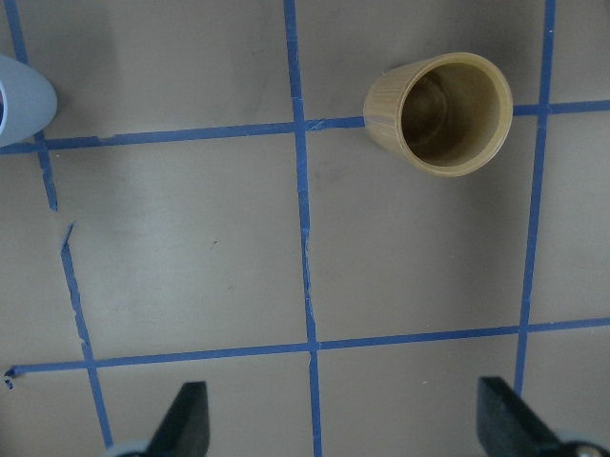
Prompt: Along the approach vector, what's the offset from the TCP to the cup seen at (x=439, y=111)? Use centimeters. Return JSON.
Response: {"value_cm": 26.6}

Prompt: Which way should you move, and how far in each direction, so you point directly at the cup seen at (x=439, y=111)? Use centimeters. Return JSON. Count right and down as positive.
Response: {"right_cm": 11.0, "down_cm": -13.7}

